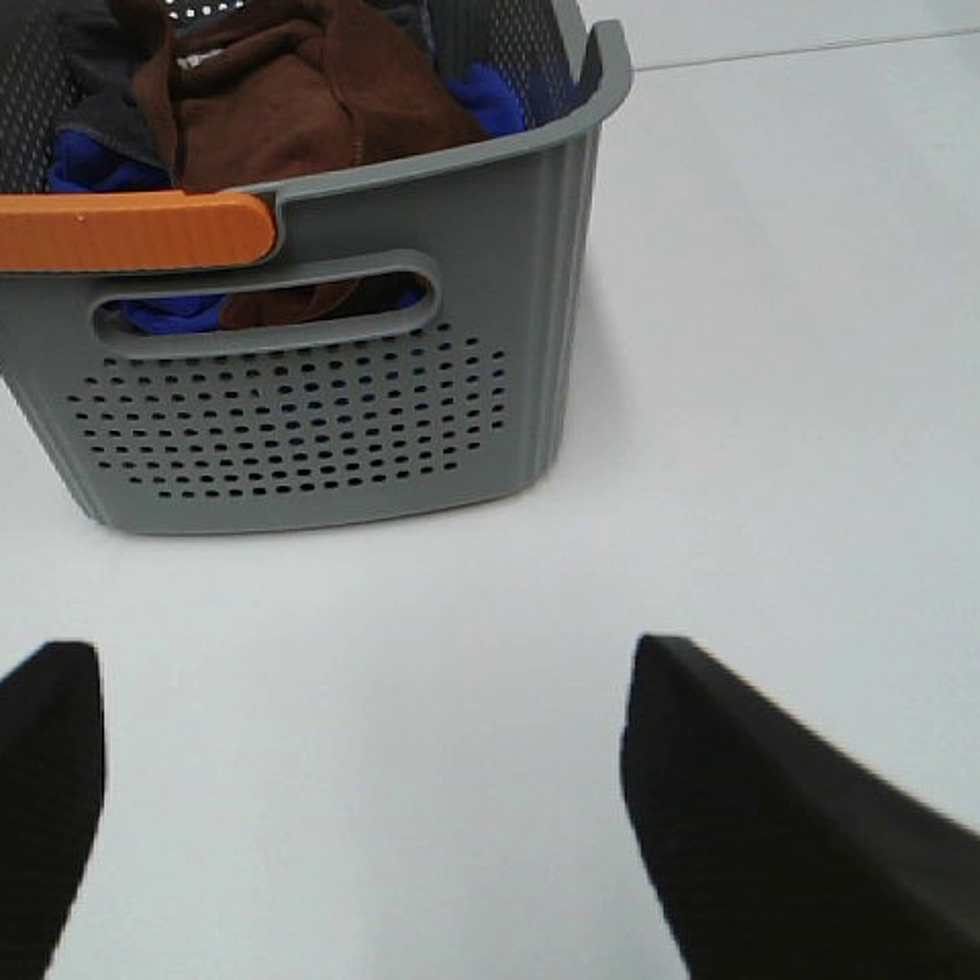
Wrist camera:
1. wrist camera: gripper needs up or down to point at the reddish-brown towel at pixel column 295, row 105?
up
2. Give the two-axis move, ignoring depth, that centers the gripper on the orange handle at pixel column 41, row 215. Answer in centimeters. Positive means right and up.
[-9.7, 2.7]
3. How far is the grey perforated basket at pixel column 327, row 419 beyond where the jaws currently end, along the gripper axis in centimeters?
27.4
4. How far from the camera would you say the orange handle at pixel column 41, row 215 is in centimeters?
31.8
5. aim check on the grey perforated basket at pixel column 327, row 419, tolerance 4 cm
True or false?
false
